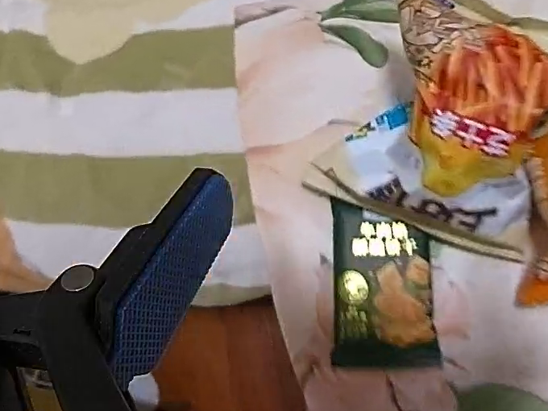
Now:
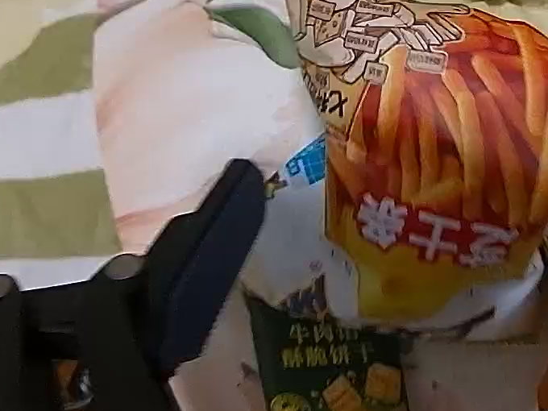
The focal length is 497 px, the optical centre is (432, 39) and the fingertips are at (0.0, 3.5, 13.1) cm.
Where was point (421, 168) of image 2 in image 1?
[467, 96]
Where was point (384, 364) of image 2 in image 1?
[422, 258]
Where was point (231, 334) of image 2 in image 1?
[316, 230]
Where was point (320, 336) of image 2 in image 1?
[381, 234]
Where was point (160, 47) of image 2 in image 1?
[286, 45]
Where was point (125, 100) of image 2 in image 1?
[258, 75]
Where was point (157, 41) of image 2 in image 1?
[283, 41]
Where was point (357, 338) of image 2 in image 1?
[406, 235]
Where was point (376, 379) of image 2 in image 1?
[415, 267]
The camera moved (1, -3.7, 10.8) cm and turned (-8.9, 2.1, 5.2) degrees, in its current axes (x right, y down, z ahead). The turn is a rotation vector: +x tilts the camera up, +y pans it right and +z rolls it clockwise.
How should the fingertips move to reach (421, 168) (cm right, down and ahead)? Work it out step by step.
In image 1: (467, 96)
Lens distortion: small
Without the rotation = (467, 96) rotated by (8.9, -2.1, -5.2) degrees = (450, 16)
Parallax in y = 16 - 168 = -152 px
Pixels from centre = 16 - 39 = -23 px
Depth = (focal length * move down - pixels from centre * move ahead) / parallax = (497 * (-3.7) - (-23) * 10.8) / (-152) = (-1838.9 - (-248.4)) / (-152) = -1590.5 / (-152) = 10.5 cm
Right of the camera = (x - centre x) * depth / focal length = (421 - 432) * 10.5 / 497 = -0.2 cm
Down from the camera = (y - centre y) * depth / focal length = (168 - 39) * 10.5 / 497 = 2.7 cm
Offset = (right, down, depth) - fingertips = (-0.2, 2.7, 10.5) - (0.0, 3.5, 13.1) = (-0.2, -0.8, -2.6) cm
Between the fingers? maybe
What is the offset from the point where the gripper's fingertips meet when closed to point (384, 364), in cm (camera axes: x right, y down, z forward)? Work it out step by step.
In image 1: (422, 258)
Lens distortion: too large to triangulate
Depth: about 14.2 cm
Right of the camera: about -1.6 cm
Down from the camera: about 11.1 cm
Offset = (right, down, depth) - fingertips = (-1.6, 11.1, 14.2) - (0.0, 3.5, 13.1) = (-1.6, 7.6, 1.1) cm
Between the fingers? no
